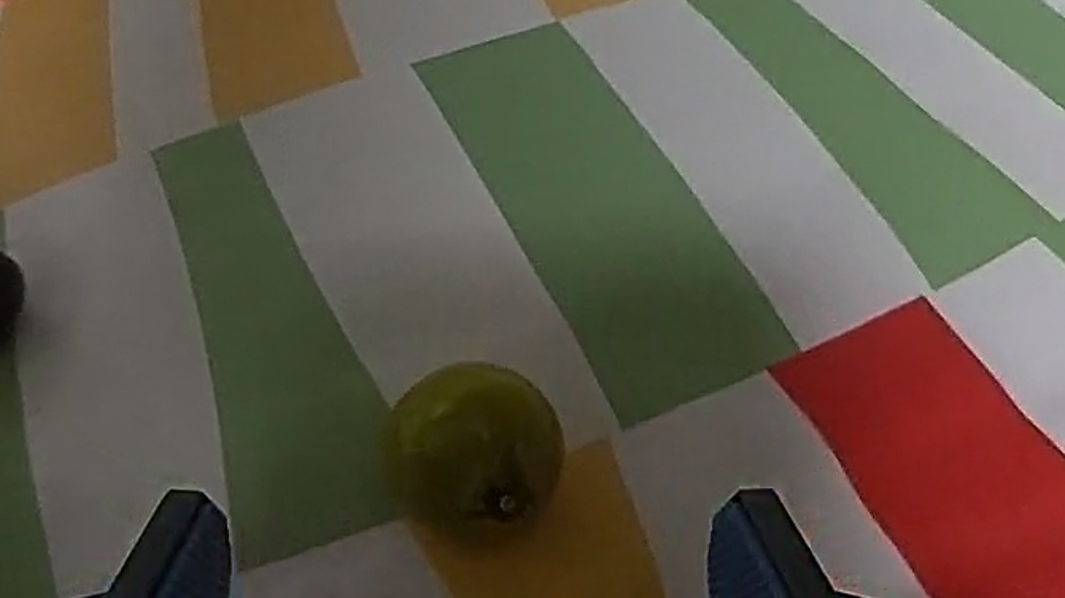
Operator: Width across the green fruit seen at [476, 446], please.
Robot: 27 millimetres
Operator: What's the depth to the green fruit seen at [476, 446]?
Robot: 141 millimetres
